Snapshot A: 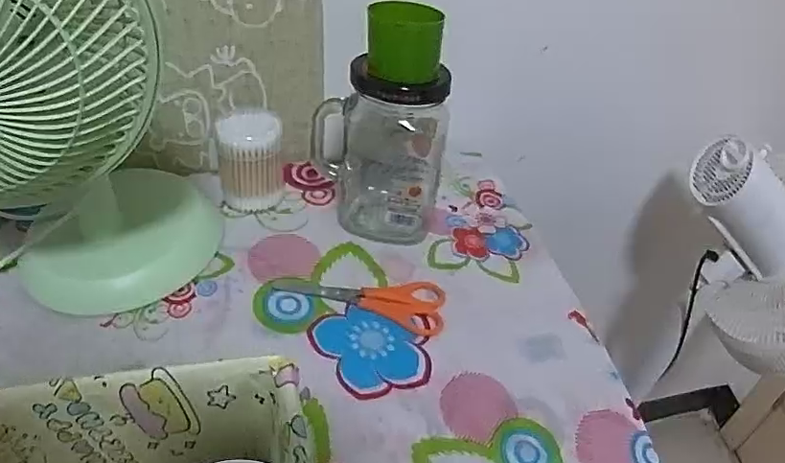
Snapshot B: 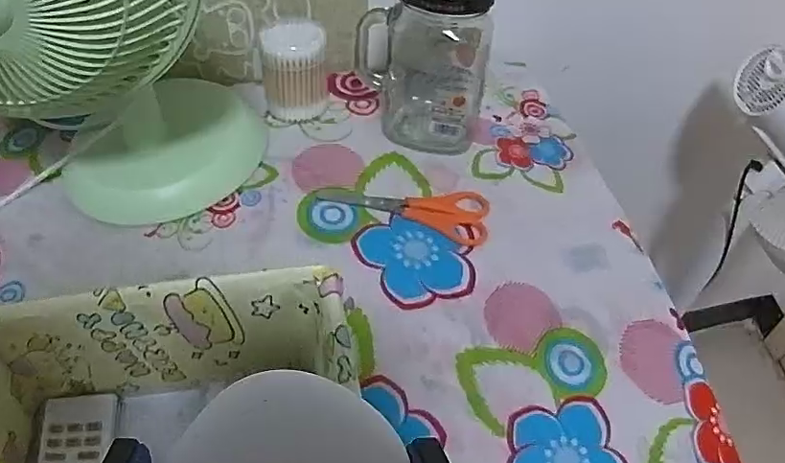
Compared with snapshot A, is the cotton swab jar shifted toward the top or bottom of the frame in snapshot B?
top
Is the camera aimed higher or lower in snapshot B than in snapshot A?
lower
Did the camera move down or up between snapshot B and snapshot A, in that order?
up
